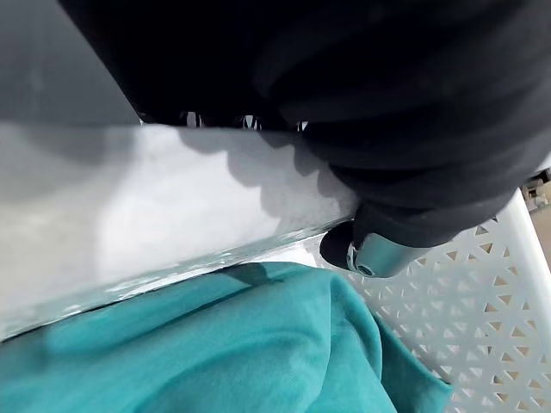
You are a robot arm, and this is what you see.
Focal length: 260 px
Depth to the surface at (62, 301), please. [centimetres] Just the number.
6.1
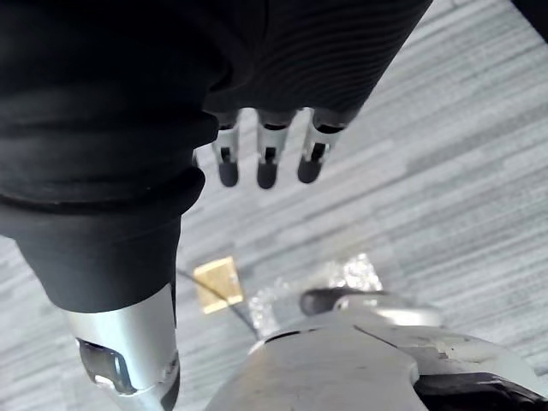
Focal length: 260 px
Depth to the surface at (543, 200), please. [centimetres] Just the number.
53.4
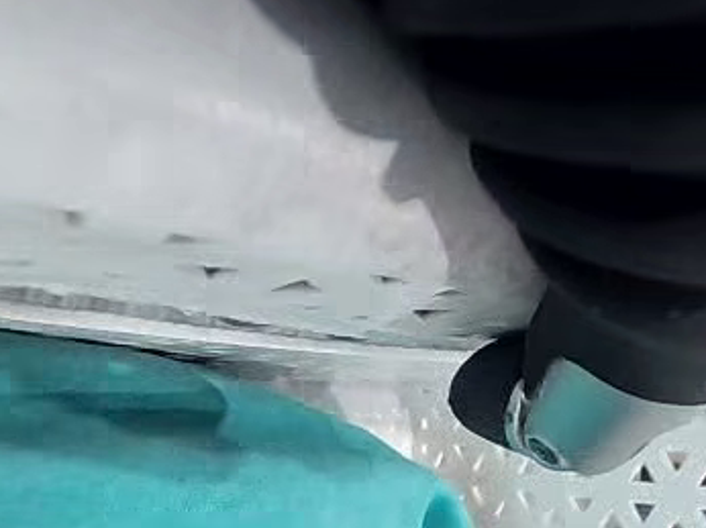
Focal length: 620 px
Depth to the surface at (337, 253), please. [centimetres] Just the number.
6.9
